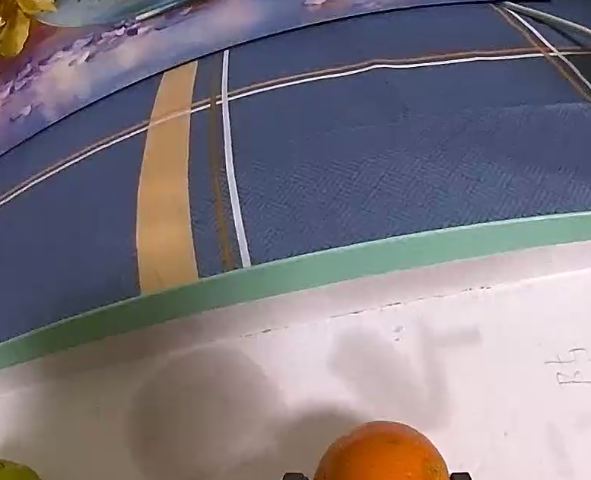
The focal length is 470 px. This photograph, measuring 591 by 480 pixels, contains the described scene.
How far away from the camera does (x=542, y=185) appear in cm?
17.6

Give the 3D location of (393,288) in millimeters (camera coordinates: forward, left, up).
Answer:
(151, -32, -16)

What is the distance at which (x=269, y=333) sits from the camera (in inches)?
6.26

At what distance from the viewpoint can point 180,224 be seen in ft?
0.65

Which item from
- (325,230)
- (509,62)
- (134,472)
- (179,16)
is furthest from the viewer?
(179,16)

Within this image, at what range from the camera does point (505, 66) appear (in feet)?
0.78

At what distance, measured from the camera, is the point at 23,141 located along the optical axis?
0.32 m

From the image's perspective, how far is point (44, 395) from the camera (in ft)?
0.55

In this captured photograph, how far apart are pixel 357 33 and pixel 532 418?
9.97 inches

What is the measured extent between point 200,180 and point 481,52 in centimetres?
17.7

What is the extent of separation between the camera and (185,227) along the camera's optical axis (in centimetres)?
19.5

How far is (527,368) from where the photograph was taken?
131 mm

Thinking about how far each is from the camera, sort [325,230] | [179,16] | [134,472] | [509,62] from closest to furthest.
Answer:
[134,472] < [325,230] < [509,62] < [179,16]

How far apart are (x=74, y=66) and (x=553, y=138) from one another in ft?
0.99

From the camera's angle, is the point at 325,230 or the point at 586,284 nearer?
the point at 586,284

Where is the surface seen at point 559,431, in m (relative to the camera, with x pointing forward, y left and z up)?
(0.116, -0.080, -0.055)

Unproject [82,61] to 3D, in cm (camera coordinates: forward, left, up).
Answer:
(29.2, 15.2, 13.4)

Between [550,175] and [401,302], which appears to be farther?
[550,175]

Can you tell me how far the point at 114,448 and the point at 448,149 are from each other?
0.18 meters

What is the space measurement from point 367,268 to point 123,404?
0.10 meters

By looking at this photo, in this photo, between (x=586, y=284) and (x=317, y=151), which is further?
(x=317, y=151)

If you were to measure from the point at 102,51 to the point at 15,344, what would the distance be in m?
0.22

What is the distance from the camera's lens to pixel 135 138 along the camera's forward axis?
0.26 metres
